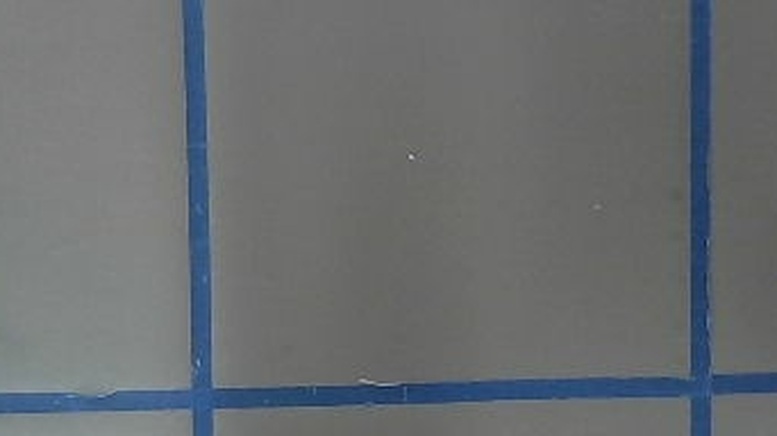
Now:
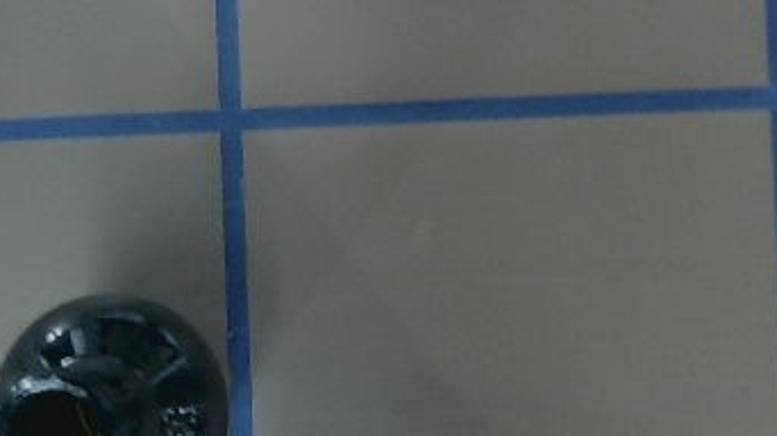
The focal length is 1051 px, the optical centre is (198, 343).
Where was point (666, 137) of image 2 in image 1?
out of view
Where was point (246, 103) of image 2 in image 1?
out of view
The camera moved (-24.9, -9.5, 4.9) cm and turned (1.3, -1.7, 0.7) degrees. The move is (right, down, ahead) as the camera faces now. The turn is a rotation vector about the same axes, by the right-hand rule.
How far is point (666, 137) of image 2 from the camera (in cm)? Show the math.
Same point in image 1: out of view, so can't triangulate
Depth by eye ≈ 46.1 cm
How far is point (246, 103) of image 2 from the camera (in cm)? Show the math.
Same point in image 1: out of view, so can't triangulate
Depth by eye ≈ 46.6 cm
